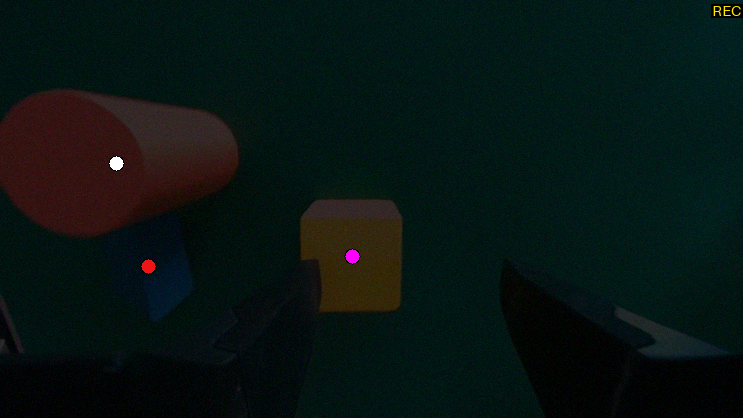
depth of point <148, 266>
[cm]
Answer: 11.7cm
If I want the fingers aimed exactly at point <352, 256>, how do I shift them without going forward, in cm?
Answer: 1.9cm to the left; 0.5cm up
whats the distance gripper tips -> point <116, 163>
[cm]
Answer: 7.7cm
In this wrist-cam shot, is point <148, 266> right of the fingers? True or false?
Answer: false
